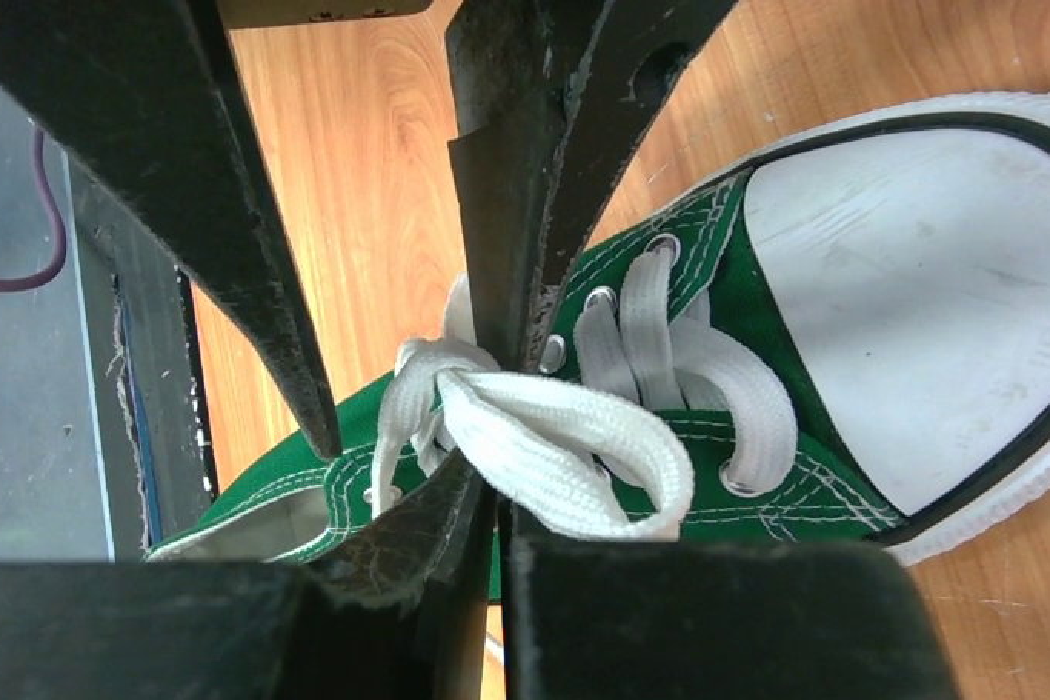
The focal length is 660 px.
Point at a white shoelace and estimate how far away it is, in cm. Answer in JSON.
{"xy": [528, 423], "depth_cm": 10.8}
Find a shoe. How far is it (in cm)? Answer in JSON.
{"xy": [867, 339], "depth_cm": 11.4}
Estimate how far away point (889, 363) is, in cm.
11.2
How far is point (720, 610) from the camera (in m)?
0.03
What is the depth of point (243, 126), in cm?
7.2
